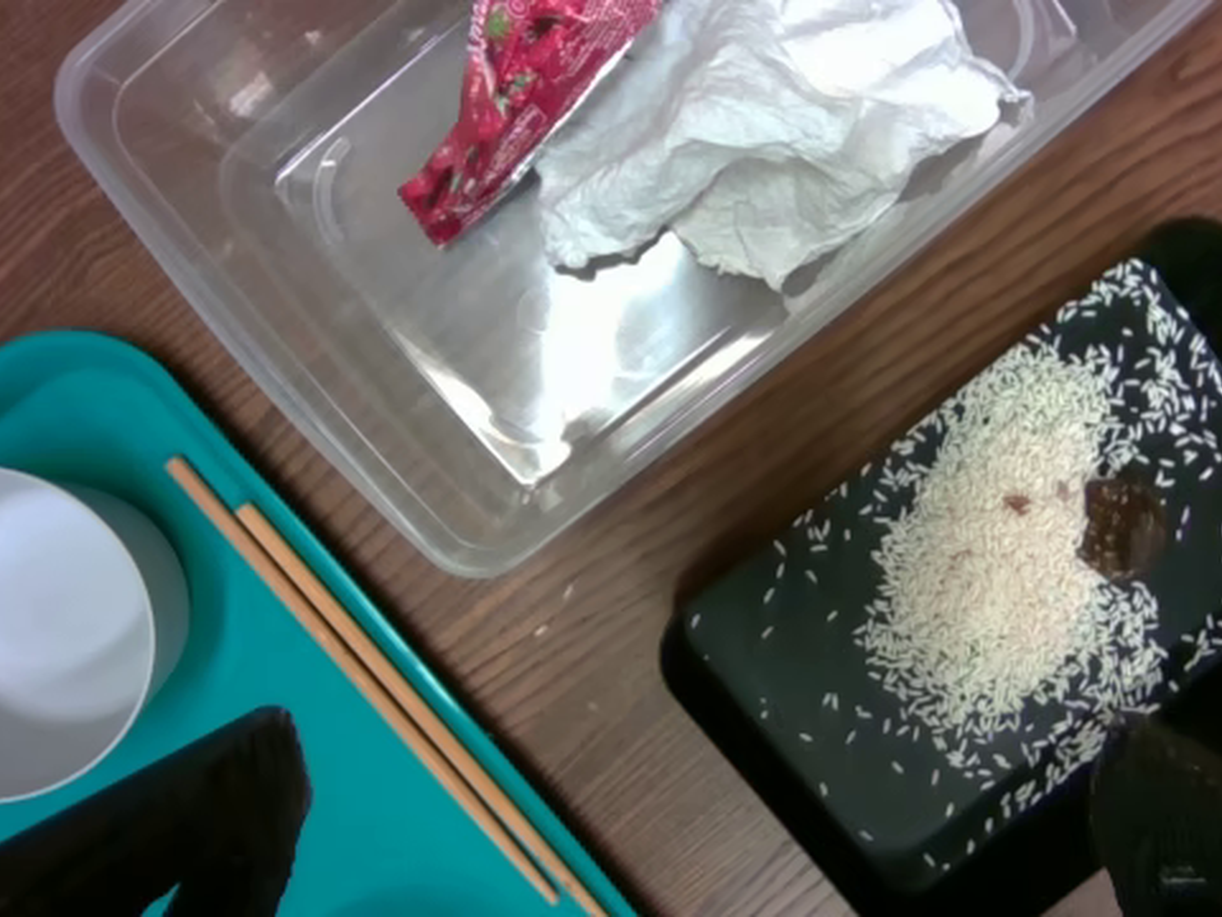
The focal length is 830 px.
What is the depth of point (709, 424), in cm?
34.2
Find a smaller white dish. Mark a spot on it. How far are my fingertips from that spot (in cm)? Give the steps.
Where the fingertips would meet: at (693, 758), depth ≈ 9.5 cm
Smaller white dish: at (36, 587), depth ≈ 32.4 cm
Ahead = object depth - fingertip depth = 32.4 - 9.5 = 22.9 cm
Right of the fingertips ≈ -26.1 cm
Down from the fingertips ≈ 1.8 cm
Straight-line distance = sqrt(ahead^2 + right^2 + down^2) = sqrt(22.9^2 + (-26.1)^2 + 1.8^2) = 34.8 cm
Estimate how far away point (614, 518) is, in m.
0.343
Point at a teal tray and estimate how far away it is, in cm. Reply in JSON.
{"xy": [72, 411], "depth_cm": 32.5}
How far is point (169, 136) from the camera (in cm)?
25.3
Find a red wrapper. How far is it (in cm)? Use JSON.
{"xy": [546, 42], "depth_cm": 28.7}
